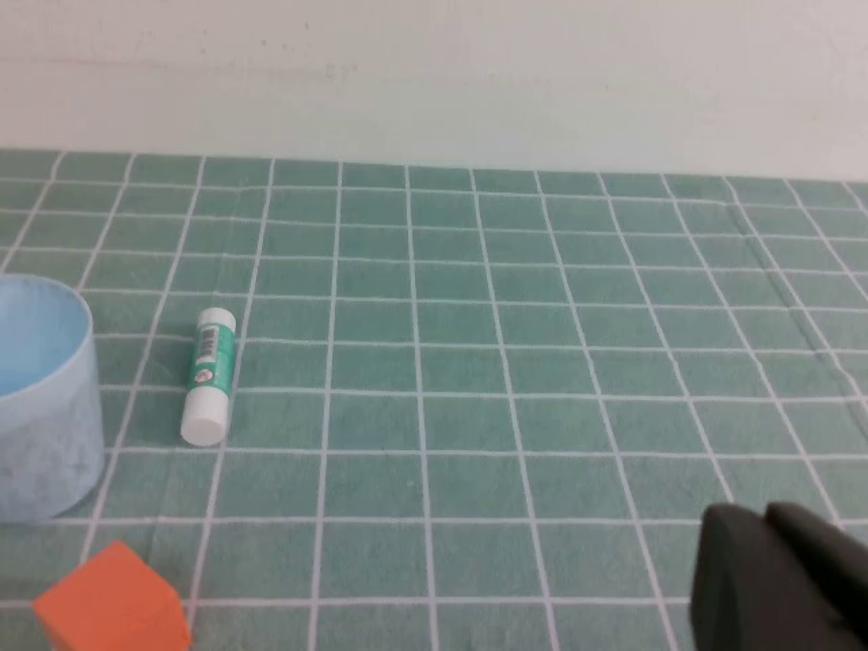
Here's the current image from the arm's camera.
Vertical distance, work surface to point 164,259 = 0.0 inches.
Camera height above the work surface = 12.0 inches.
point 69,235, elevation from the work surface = 0.0 inches.
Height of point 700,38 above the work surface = 4.0 inches.
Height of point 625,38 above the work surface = 3.9 inches.
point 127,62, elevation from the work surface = 2.5 inches.
